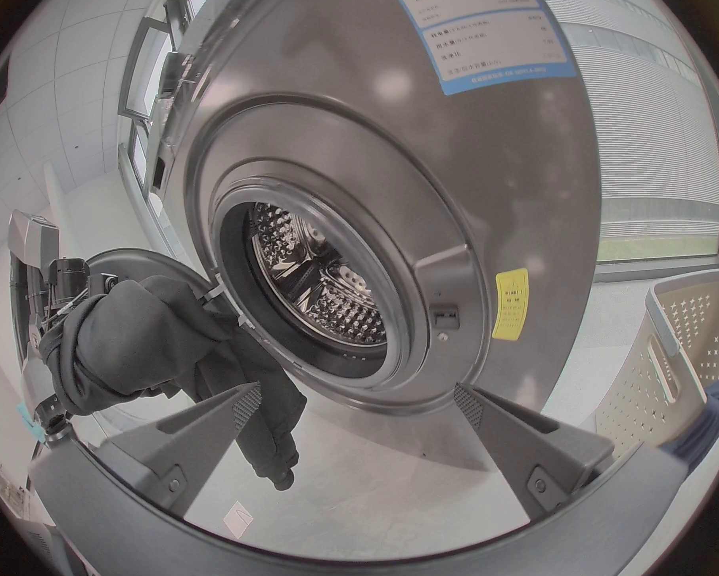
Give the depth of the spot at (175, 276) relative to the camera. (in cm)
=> 28.9 cm.
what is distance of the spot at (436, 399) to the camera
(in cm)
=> 21.9 cm.
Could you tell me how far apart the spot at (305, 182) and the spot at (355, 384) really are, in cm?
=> 27.0 cm.
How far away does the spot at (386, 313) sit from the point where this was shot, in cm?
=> 17.5 cm.
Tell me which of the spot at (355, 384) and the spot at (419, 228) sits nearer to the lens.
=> The spot at (419, 228).
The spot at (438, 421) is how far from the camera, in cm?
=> 24.1 cm.
